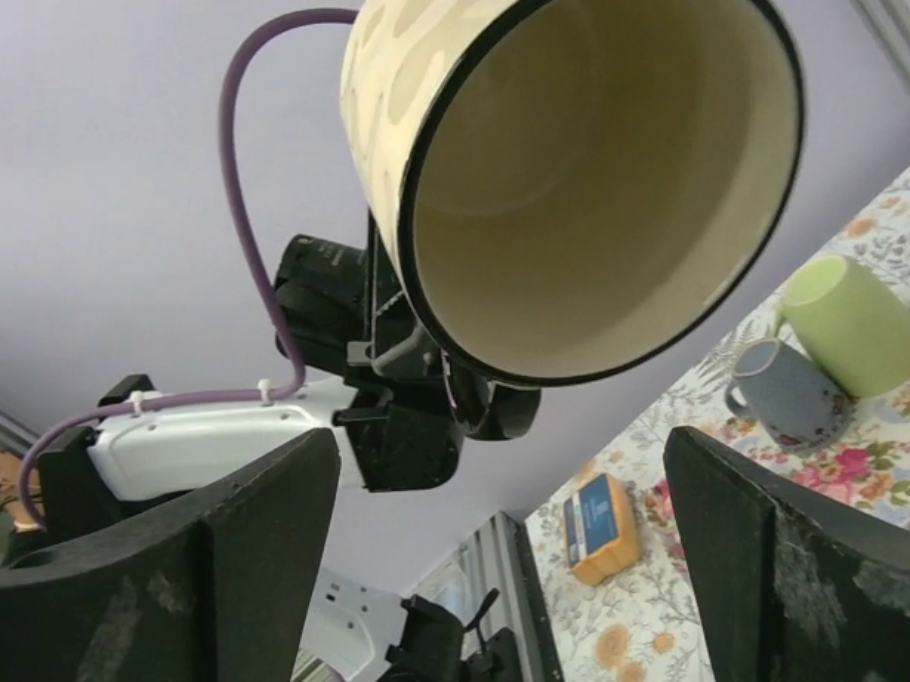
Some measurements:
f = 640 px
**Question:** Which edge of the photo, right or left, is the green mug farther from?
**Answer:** left

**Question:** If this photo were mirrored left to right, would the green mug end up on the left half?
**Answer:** yes

